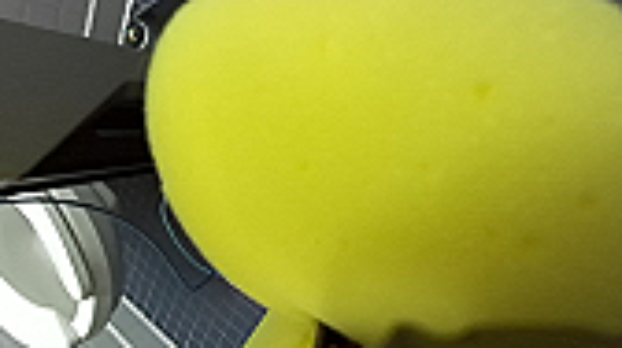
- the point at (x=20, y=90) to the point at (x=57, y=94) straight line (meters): 0.015
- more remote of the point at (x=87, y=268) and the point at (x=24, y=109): point at (x=87, y=268)
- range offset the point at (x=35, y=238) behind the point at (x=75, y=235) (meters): 0.137
